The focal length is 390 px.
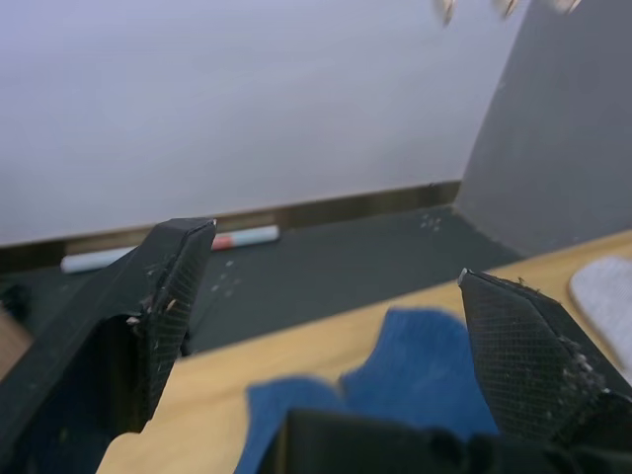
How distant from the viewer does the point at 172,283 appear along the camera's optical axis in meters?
0.069

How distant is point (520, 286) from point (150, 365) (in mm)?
76

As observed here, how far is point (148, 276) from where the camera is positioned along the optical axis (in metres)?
0.067

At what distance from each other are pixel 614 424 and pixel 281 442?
0.053 m

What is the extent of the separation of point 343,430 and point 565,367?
0.042 m

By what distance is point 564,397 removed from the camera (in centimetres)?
6.6

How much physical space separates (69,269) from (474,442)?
3.487 feet

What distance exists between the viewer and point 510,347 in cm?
8.1

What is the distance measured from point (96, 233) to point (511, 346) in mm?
991

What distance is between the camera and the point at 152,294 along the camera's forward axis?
0.211 feet

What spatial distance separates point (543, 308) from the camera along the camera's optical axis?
7.6cm

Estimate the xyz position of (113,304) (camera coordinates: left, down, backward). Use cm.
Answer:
(3.2, 1.0, -6.1)

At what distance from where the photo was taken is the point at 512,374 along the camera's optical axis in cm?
7.9

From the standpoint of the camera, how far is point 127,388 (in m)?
0.066

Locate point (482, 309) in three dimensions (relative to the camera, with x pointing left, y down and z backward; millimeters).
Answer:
(-40, 17, -93)

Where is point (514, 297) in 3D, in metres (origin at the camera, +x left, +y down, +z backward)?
(-0.042, 0.013, -0.081)

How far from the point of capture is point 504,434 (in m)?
0.079
